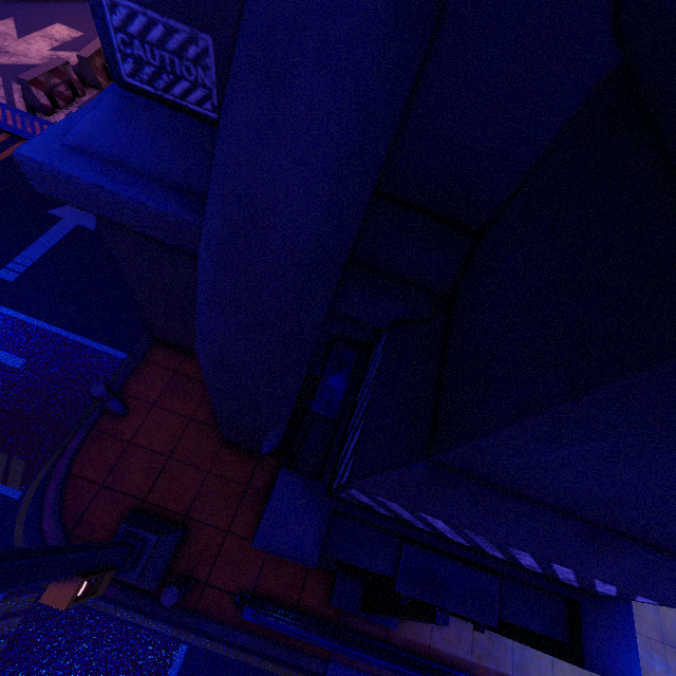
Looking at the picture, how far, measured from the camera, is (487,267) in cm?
271

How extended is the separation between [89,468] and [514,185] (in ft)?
22.5

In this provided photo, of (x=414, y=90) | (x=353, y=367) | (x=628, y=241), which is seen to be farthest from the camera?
(x=353, y=367)

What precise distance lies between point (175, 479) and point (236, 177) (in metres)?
5.12

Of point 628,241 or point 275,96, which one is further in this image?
point 275,96

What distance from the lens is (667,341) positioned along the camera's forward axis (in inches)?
41.6

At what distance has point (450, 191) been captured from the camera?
2.96 m

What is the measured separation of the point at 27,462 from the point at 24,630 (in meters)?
2.25

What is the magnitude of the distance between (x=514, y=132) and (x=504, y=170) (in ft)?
0.93

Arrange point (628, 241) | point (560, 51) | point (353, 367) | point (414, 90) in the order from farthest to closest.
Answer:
point (353, 367), point (414, 90), point (560, 51), point (628, 241)

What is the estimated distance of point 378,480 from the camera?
8.52 feet

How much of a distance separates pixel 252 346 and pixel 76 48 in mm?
14712

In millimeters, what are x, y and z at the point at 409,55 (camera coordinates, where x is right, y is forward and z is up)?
(441, 2092, 1749)

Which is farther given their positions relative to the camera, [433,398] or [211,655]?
[211,655]

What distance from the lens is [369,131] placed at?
2.19 meters

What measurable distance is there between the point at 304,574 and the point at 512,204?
19.0 feet

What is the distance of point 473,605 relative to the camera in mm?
3367

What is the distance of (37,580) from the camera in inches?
93.7

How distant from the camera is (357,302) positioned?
342 centimetres

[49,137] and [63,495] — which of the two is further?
[63,495]

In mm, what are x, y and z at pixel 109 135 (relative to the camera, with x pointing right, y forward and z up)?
(-2171, 3209, 1920)

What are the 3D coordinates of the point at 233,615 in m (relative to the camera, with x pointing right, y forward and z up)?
(-1.51, 4.90, -4.02)

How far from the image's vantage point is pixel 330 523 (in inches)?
137
